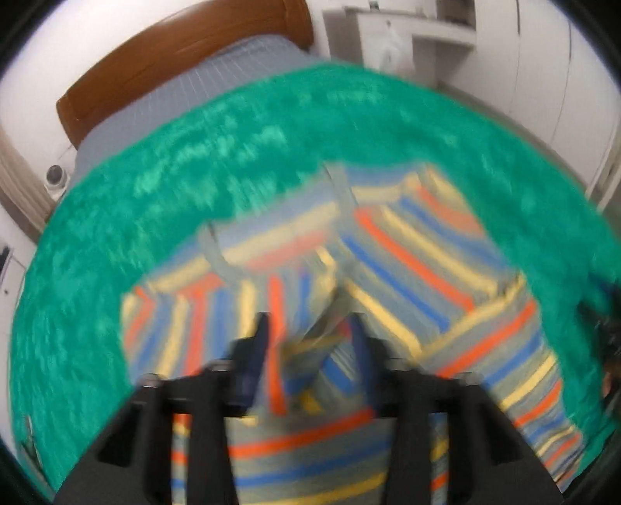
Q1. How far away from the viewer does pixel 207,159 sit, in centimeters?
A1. 37.5 cm

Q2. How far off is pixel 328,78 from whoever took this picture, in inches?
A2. 20.9 in

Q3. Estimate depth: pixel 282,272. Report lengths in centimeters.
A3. 21.2 cm

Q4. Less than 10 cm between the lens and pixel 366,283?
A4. no

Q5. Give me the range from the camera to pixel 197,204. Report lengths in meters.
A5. 0.302 m

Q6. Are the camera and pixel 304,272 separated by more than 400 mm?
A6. no

